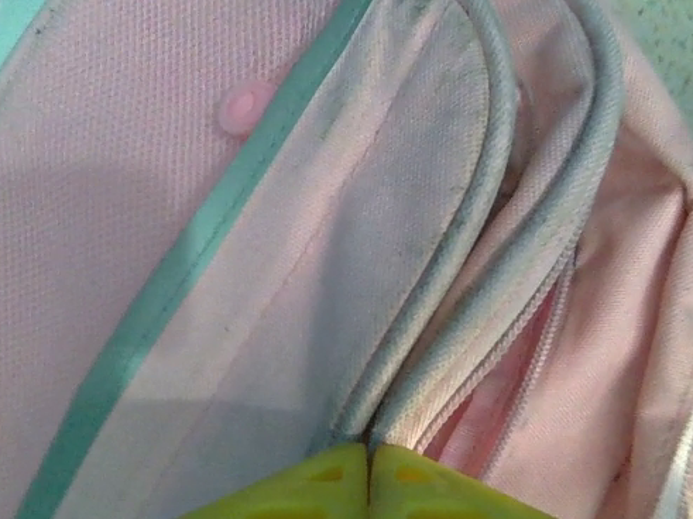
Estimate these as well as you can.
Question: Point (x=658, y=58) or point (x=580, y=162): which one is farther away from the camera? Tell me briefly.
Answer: It's point (x=658, y=58).

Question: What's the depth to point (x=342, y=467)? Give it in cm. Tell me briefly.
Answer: The camera is 8.0 centimeters from point (x=342, y=467).

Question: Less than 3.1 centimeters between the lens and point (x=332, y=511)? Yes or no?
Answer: no

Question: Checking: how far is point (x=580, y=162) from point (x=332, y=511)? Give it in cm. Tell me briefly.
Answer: That's roughly 8.6 centimeters.

